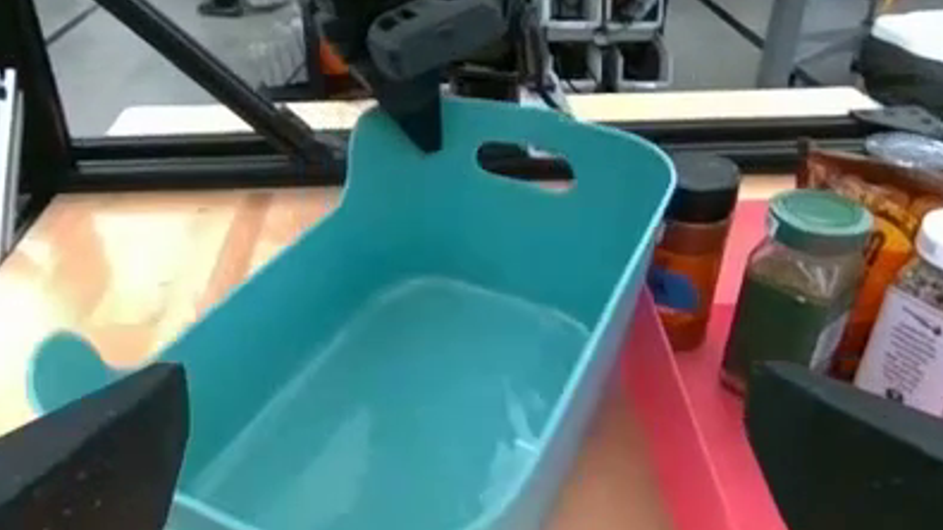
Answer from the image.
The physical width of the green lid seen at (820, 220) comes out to 4 cm.
